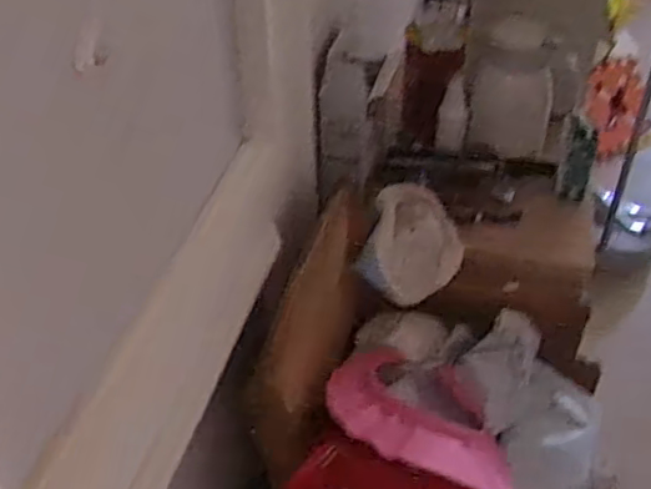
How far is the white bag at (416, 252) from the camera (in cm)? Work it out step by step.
Edge pixels: (409, 182), (409, 306)
Physical size ~ 17.7 cm
Size in the image = 306 - 182 = 124 px
Focal length ~ 750 px
Distance = focal length * physical size / size in the image = 750 * 17.7 / 124 = 107.1 cm
